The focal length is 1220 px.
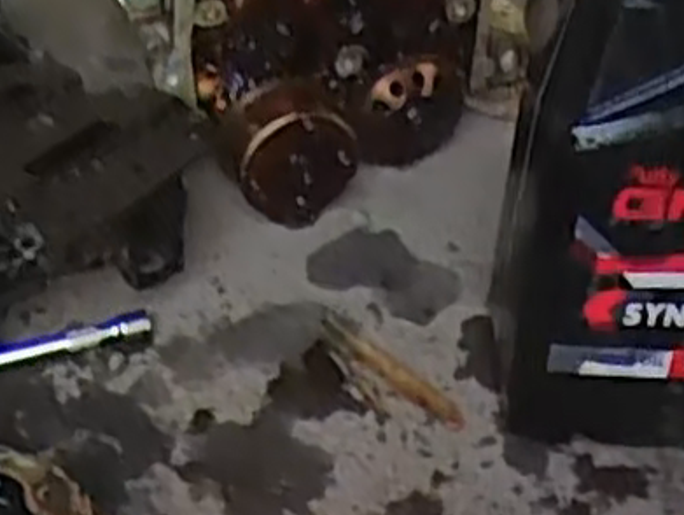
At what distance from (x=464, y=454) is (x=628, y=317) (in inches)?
5.12

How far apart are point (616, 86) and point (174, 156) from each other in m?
0.334

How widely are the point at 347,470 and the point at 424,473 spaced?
4.2 cm

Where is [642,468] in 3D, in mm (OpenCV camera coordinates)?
(166, 116, 679)

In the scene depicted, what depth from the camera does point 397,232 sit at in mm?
875

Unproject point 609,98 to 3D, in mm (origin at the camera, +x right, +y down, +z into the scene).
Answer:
(122, -72, 552)

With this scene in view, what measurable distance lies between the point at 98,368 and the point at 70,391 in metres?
0.022

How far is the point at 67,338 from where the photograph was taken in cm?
71.5

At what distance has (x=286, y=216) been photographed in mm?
832

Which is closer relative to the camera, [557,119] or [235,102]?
[557,119]

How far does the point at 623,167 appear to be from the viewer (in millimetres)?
571

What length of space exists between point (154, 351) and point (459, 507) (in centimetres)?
20.3

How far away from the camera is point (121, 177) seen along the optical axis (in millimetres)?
720

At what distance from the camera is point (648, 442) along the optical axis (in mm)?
681

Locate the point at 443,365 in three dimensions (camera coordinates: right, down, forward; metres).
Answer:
(0.062, 0.065, 0.748)

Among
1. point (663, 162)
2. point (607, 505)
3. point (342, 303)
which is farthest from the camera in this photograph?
point (342, 303)

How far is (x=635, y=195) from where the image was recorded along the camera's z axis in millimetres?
573

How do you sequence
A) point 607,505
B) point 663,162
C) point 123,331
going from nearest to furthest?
point 663,162 < point 607,505 < point 123,331

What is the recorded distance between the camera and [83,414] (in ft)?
2.259

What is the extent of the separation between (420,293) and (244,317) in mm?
122

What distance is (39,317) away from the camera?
732 millimetres

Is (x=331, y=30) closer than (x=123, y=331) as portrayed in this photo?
No

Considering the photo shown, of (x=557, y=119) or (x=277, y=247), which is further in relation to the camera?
(x=277, y=247)
